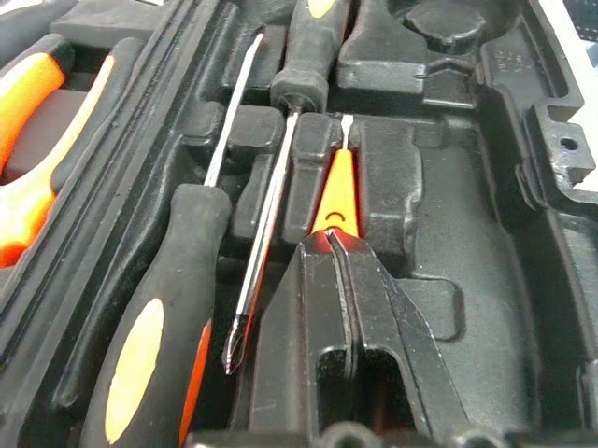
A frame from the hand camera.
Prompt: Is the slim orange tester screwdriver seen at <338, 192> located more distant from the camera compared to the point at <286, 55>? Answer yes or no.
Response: No

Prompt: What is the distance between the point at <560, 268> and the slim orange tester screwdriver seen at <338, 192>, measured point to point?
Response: 6.6 centimeters

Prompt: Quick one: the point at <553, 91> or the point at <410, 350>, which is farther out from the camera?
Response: The point at <553, 91>

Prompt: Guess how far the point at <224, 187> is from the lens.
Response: 12.7 centimeters

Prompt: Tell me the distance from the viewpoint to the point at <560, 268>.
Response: 10.2 centimeters

